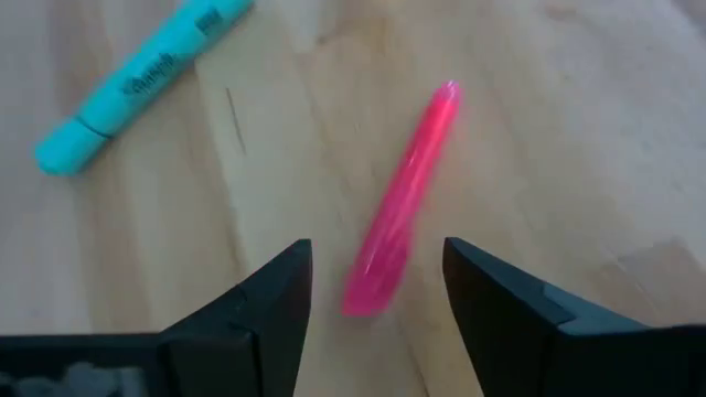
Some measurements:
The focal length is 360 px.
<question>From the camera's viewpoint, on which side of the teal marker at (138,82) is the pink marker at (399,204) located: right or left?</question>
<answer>right</answer>
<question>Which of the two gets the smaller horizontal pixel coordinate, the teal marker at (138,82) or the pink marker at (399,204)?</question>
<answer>the teal marker</answer>
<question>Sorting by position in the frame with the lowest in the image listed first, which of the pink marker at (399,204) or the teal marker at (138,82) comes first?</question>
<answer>the pink marker</answer>
